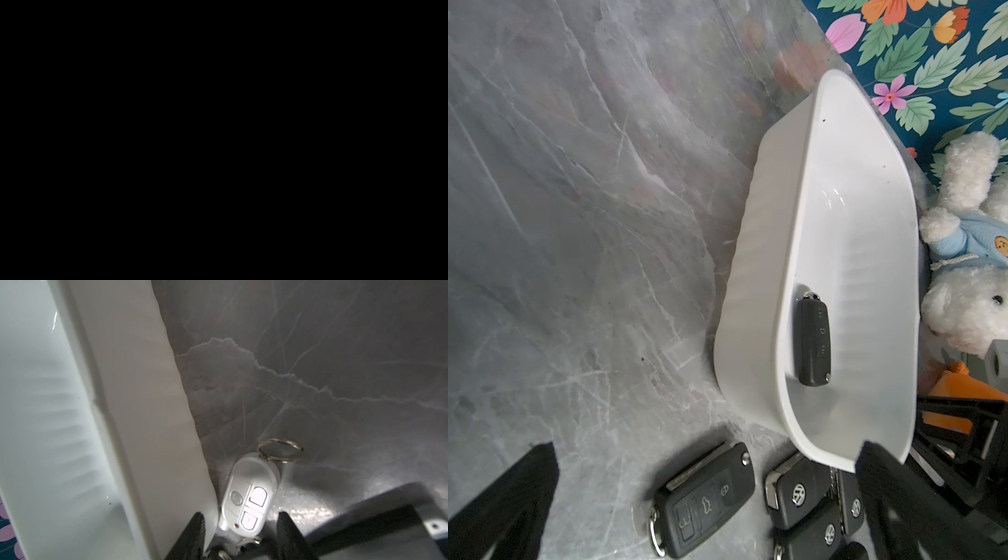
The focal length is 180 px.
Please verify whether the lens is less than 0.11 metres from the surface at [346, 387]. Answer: Yes.
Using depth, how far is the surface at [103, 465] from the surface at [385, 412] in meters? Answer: 0.242 metres.
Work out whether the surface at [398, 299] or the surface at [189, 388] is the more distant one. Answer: The surface at [189, 388].
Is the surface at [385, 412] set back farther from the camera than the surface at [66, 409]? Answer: No.
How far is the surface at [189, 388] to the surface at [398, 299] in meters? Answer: 0.116 metres.
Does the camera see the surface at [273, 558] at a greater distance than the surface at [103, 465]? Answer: No.
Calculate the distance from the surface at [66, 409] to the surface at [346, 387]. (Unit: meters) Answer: 0.245 metres.
